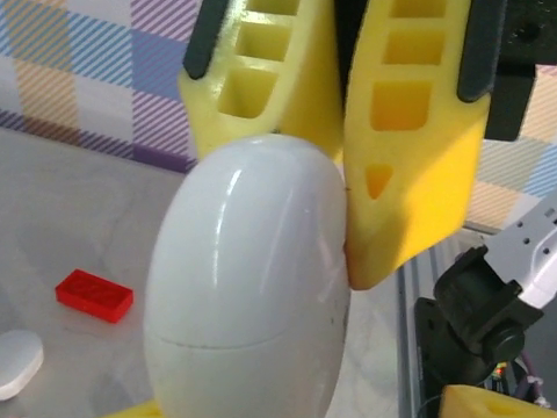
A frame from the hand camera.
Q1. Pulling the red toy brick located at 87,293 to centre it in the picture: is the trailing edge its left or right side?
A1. left

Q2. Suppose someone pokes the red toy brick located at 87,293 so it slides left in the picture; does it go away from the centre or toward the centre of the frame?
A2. away from the centre

